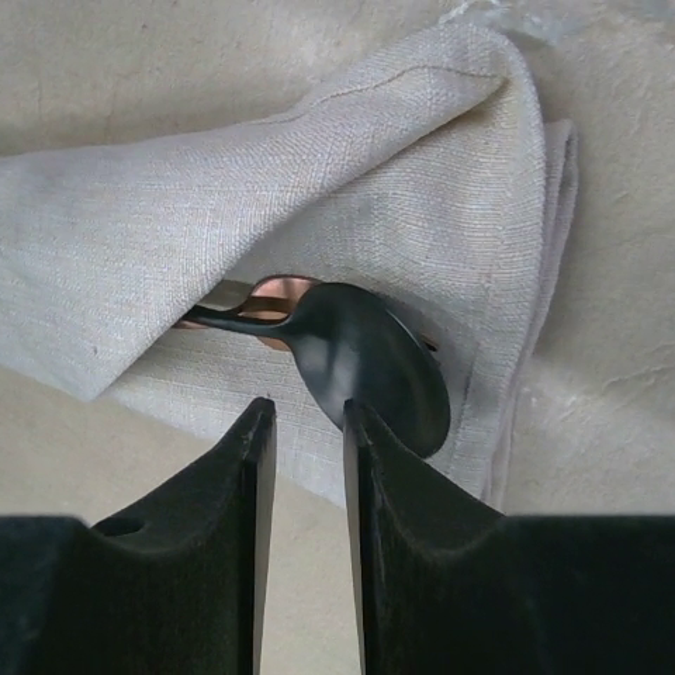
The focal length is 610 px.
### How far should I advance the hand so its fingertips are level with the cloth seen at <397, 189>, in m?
Roughly 0.032 meters

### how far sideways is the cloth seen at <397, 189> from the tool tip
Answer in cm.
Right by 2.0 centimeters

